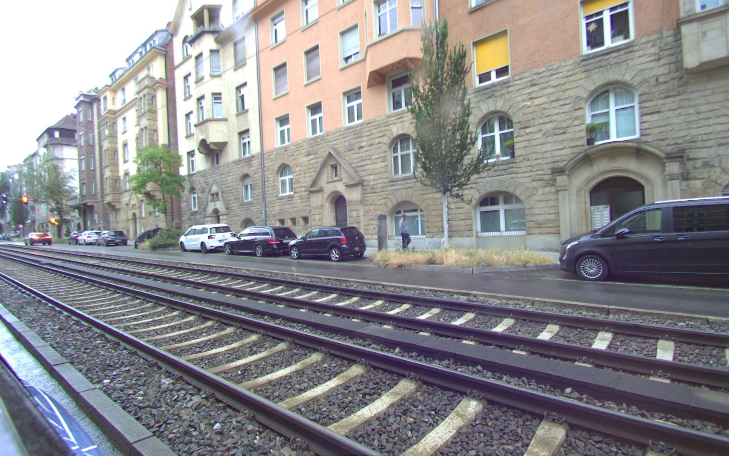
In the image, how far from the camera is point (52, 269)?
1612cm

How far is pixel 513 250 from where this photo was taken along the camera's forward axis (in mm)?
12741

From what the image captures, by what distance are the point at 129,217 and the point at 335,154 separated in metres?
33.0

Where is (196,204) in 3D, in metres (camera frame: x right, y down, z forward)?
(-14.32, -1.92, 33.45)

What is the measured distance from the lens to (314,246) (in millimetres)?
16341

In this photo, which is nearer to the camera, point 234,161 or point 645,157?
point 645,157

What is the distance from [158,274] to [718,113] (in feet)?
62.3

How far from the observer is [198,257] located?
20.7 m

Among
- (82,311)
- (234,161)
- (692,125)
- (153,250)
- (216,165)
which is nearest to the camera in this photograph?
(82,311)

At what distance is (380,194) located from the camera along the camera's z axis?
19589mm

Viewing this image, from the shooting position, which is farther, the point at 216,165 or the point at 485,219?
the point at 216,165

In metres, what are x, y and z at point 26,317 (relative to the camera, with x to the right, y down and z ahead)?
(-5.98, 1.59, 6.81)

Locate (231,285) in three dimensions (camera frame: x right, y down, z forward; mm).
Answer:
(-3623, 1636, 10798)

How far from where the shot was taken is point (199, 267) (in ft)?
47.5

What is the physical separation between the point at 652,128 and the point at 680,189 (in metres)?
2.09

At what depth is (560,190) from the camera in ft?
45.9

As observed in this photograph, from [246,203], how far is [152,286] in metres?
18.6

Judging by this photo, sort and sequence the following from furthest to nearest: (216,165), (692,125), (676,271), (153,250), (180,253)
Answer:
(216,165) > (153,250) > (180,253) > (692,125) > (676,271)

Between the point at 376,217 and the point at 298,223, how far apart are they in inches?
251

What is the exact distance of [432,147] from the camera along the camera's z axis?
43.3 feet

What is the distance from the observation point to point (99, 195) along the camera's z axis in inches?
1986

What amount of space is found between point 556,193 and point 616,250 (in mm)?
5600
